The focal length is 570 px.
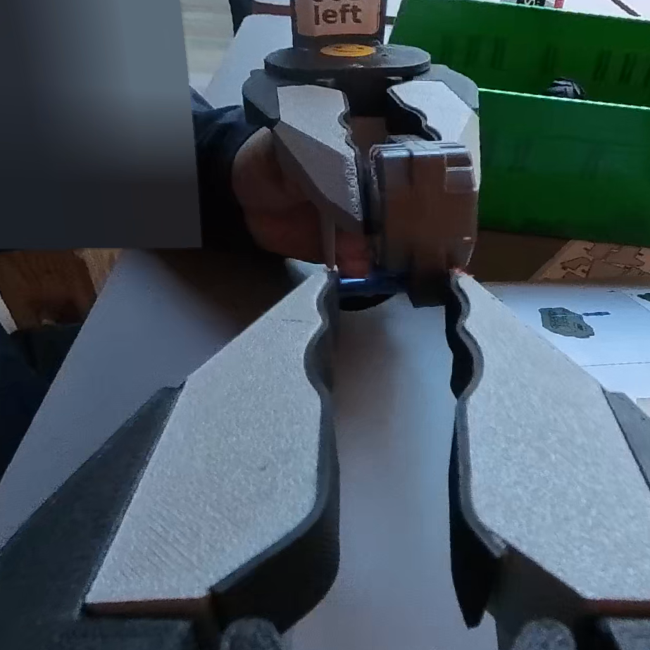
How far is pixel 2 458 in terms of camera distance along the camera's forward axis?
1.096 ft

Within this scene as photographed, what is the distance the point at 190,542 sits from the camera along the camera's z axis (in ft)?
0.24

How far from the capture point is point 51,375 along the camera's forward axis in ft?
1.72

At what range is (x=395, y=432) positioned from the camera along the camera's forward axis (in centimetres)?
27.0

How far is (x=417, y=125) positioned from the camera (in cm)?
20.0

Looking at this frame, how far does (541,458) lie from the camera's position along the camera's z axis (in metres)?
0.08

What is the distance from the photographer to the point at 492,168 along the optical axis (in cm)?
35.8

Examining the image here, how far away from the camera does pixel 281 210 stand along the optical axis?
0.941ft

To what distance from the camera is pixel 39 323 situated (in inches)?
48.57

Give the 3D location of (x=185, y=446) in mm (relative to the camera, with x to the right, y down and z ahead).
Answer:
(-19, 18, 86)
